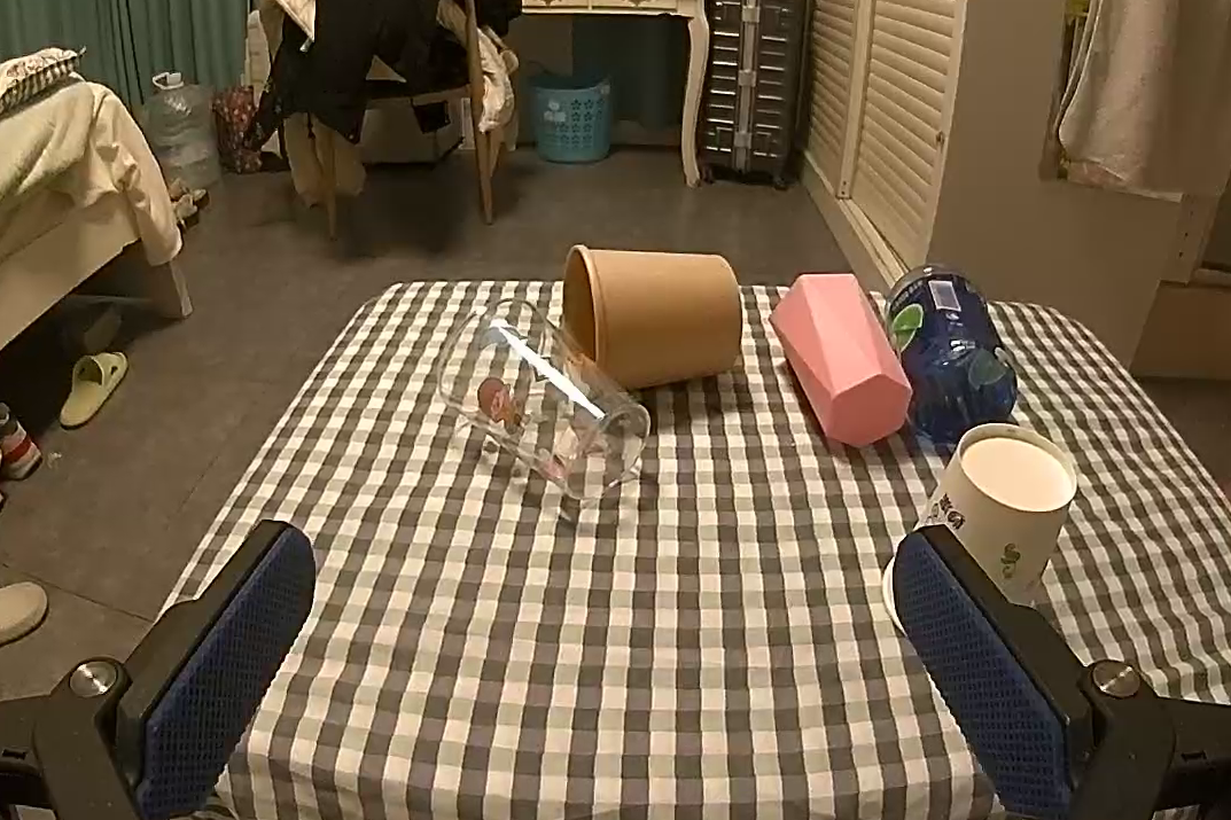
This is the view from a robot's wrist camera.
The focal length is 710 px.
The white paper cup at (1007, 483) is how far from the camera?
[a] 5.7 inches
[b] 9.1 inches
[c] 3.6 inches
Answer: [b] 9.1 inches
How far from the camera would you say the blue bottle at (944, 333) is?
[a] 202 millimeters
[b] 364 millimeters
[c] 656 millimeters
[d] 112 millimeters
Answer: [b] 364 millimeters
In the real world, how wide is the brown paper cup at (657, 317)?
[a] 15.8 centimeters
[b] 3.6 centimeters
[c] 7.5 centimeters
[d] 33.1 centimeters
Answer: [c] 7.5 centimeters
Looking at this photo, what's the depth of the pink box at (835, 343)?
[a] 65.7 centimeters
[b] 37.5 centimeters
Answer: [b] 37.5 centimeters
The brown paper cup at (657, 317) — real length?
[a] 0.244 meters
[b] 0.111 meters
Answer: [b] 0.111 meters
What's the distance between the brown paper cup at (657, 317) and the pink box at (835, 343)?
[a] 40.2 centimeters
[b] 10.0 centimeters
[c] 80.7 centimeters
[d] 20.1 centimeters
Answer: [b] 10.0 centimeters
